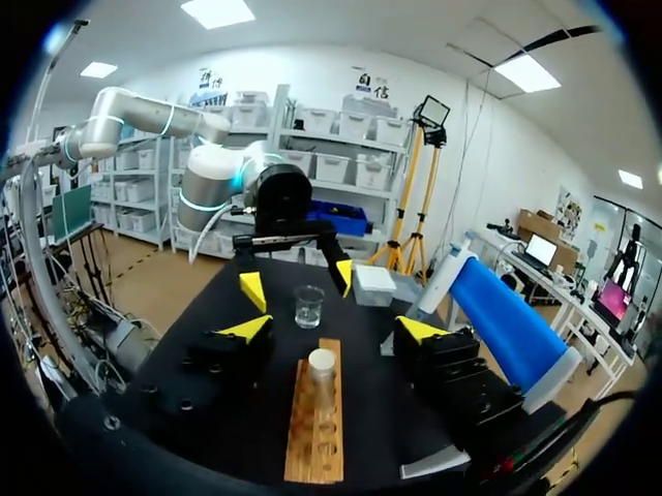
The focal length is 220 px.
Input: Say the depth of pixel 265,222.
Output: 0.27 meters.
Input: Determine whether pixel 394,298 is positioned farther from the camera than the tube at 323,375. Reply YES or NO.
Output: YES.
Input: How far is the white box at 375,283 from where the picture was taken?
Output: 0.59 meters.
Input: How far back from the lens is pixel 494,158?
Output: 2.15 meters.
